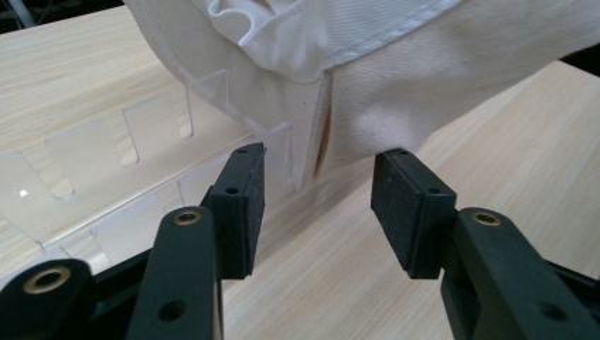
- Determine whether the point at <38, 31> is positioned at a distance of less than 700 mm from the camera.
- Yep.
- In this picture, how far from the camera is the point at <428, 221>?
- Roughly 82 mm.
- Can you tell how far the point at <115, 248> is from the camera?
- Roughly 136 mm.
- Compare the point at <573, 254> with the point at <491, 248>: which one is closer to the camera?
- The point at <491, 248>.
